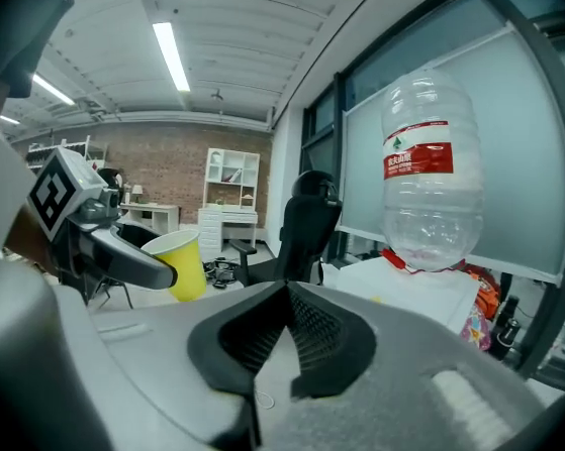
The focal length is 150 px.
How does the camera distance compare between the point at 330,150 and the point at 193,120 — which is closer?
the point at 330,150

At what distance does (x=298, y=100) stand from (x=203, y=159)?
2.08 m

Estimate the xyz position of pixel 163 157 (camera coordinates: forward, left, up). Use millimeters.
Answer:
(2447, 2403, 1301)

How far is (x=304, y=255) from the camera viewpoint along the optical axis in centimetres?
83.5

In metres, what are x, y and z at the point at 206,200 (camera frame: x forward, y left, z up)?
(2.796, 1.483, 0.475)

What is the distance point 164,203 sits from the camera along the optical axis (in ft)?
8.59

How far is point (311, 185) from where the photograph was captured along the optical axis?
77.3cm

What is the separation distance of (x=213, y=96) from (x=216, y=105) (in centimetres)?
92.5

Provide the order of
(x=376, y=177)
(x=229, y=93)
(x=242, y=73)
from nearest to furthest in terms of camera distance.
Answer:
(x=376, y=177) < (x=242, y=73) < (x=229, y=93)

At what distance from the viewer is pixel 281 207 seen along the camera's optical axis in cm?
227.9

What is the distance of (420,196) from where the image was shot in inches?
8.64

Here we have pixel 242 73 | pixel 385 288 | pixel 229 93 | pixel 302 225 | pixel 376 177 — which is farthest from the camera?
pixel 229 93

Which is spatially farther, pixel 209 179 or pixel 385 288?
pixel 209 179

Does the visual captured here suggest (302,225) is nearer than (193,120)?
Yes

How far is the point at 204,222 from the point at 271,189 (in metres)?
1.35

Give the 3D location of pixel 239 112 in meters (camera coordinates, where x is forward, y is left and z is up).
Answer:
(2.691, 0.945, 2.380)

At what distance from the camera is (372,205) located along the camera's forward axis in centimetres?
109.8

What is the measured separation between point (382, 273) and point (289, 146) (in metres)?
2.26

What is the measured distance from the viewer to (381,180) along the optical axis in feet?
3.26

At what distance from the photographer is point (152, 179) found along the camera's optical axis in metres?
2.46

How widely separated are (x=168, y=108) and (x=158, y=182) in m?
1.64

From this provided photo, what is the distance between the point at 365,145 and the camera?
1110mm

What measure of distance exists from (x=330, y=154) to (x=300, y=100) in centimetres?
117.0
